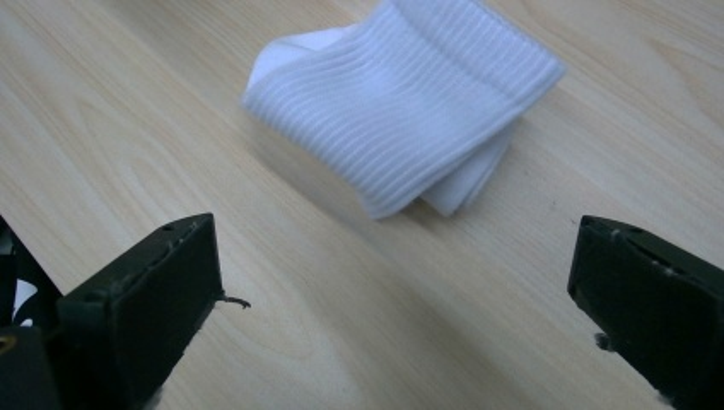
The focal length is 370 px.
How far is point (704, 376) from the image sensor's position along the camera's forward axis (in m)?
0.06

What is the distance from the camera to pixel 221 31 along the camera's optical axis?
0.626 ft

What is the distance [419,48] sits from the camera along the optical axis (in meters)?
0.14

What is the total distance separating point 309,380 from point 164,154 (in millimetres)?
124

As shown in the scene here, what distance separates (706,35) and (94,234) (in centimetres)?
28.6

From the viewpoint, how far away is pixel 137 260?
0.07m

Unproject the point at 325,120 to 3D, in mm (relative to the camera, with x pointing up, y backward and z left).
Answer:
(30, -133, 13)

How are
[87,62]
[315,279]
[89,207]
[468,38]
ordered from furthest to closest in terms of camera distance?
1. [87,62]
2. [89,207]
3. [315,279]
4. [468,38]

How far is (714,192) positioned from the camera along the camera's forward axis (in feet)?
0.47

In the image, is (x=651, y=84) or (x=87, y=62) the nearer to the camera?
(x=651, y=84)

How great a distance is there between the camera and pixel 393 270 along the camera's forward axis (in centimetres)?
15.1

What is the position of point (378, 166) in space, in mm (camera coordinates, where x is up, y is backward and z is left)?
(13, -128, -6)

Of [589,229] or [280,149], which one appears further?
[280,149]

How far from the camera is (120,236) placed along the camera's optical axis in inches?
6.72

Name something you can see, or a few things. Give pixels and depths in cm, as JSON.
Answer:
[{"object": "folded white ribbed cloth", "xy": [410, 98], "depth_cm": 13.9}]

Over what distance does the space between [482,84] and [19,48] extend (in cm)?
25.0

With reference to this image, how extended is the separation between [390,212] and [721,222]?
0.414ft

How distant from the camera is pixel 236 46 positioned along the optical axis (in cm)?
18.7
